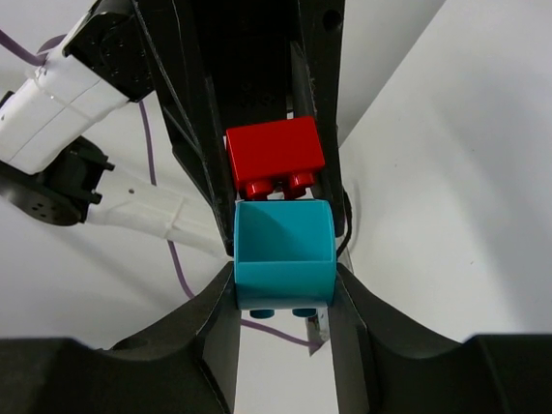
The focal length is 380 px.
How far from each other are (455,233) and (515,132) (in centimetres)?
11.9

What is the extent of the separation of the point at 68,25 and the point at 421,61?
23.56 inches

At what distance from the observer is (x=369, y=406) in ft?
0.228

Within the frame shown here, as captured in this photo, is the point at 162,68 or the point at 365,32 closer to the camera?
the point at 162,68

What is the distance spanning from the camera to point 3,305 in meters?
1.127

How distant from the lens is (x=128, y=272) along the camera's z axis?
42.43 inches

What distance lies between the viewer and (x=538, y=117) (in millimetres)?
356

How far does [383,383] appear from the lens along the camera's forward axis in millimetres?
60

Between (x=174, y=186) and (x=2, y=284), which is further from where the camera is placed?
(x=2, y=284)

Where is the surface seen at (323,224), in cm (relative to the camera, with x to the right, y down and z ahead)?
(1.7, 0.6, 13.3)

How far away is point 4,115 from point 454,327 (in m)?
0.463

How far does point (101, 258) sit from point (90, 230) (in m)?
0.103

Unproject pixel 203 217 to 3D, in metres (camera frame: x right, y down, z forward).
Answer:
(-0.092, 0.013, 0.492)

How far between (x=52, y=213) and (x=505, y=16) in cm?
57.2

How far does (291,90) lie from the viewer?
191 millimetres

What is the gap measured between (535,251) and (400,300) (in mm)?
165

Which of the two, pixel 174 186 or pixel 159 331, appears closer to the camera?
pixel 159 331

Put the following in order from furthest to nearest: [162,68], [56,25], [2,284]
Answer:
[2,284] → [56,25] → [162,68]

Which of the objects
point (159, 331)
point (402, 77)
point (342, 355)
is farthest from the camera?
point (402, 77)

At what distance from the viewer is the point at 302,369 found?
57.9 cm

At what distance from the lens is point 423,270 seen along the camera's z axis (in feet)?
1.398

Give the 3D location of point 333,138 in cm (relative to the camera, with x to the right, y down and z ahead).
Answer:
(2.2, -2.6, 14.6)

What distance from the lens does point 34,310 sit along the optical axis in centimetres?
115.3
